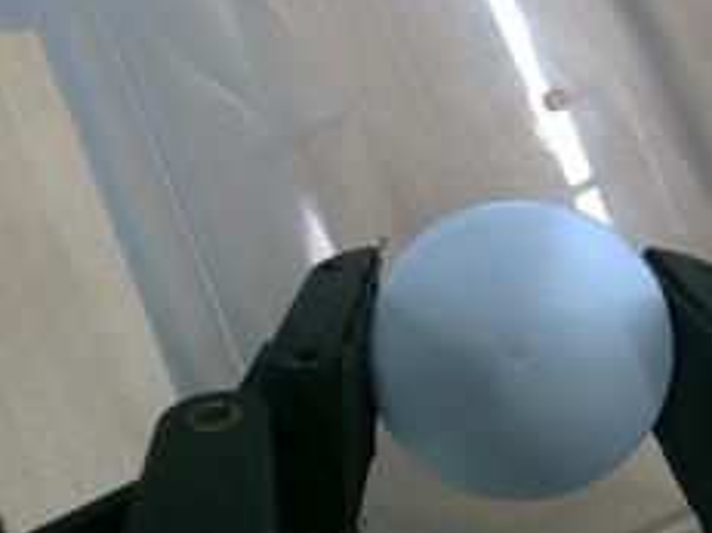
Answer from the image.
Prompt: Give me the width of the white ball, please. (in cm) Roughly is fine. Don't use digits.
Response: four centimetres

